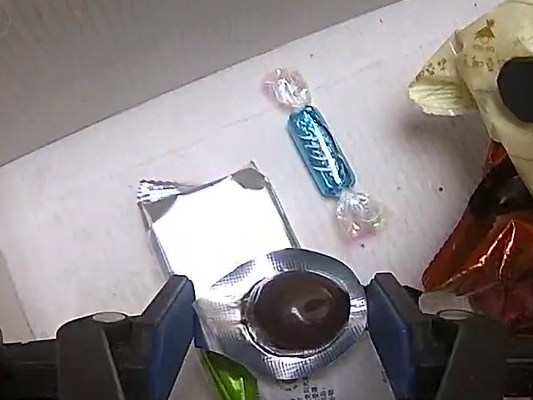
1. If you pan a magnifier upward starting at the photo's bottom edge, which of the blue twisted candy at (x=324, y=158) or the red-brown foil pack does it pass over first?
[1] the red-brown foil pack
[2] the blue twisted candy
[1]
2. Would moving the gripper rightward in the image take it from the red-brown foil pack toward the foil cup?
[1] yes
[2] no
[2]
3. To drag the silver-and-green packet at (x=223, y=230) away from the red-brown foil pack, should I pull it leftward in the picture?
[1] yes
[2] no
[1]
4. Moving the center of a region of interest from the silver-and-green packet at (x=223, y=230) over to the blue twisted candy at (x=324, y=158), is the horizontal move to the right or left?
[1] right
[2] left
[1]
